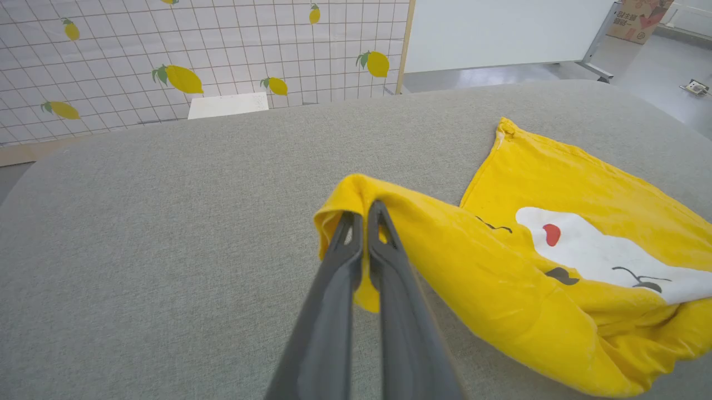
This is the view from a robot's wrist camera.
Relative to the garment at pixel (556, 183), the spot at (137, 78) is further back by 36.4 centimetres.
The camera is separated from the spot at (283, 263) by 23.2 centimetres.
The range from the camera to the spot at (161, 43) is 63.2 centimetres.
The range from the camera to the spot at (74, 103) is 64.7 centimetres.
